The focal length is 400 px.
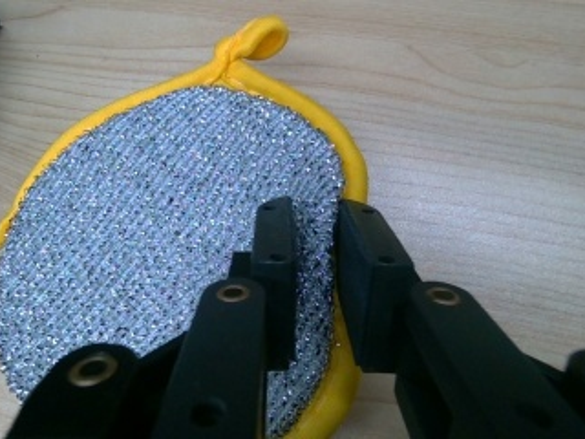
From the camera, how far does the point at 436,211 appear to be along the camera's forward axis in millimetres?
129

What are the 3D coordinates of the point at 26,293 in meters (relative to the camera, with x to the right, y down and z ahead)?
(-0.074, 0.021, 0.108)

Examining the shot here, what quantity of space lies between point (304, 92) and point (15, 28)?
14.6 cm

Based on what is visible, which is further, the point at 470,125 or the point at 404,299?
the point at 470,125

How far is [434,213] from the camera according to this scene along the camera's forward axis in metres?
0.129

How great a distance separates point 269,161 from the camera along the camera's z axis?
9.9 cm

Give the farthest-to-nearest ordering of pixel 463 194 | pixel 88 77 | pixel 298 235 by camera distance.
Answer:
pixel 88 77, pixel 463 194, pixel 298 235

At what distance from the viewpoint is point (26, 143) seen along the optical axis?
0.531 feet

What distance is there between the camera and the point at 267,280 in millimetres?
73

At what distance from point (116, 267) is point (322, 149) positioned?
6.4cm

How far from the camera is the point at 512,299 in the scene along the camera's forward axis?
4.65 inches

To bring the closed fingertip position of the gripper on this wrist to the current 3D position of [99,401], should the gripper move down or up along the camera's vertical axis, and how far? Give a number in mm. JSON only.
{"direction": "down", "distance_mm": 17}

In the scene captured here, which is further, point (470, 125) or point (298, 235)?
point (470, 125)

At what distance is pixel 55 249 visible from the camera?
11.1 cm

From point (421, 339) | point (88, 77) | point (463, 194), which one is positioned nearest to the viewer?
point (421, 339)

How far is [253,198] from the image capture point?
9.6 cm

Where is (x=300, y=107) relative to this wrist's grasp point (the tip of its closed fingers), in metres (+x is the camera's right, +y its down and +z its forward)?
(-0.004, -0.040, 0.006)

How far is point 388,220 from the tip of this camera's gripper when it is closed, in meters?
0.031

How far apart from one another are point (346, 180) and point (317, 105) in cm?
2.8

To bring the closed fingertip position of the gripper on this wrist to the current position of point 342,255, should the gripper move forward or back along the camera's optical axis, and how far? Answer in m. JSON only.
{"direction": "back", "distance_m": 0.024}

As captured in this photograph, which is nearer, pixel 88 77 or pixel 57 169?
pixel 57 169

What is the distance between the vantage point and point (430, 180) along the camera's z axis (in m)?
0.132

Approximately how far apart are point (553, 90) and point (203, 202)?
4.83 inches

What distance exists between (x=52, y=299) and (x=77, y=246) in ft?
0.051

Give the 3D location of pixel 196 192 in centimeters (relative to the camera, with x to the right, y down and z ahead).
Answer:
(-2.3, -0.6, 9.7)

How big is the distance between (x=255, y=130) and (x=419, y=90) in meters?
0.072

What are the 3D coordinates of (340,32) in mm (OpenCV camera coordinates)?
(19, -73, 155)
